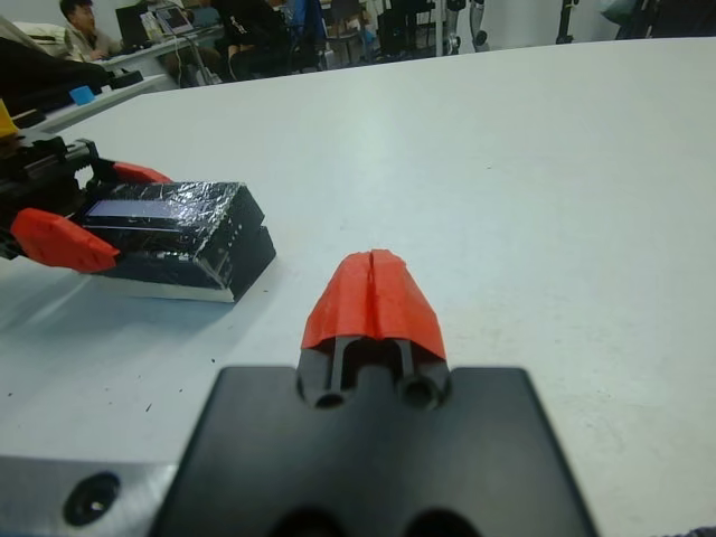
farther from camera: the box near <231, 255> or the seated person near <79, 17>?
seated person

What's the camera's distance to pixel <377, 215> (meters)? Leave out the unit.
0.215

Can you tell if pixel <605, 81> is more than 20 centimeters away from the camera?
yes

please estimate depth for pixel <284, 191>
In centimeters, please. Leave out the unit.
26.1

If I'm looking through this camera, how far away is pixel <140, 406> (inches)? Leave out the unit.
5.6

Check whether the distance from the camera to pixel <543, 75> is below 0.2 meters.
no

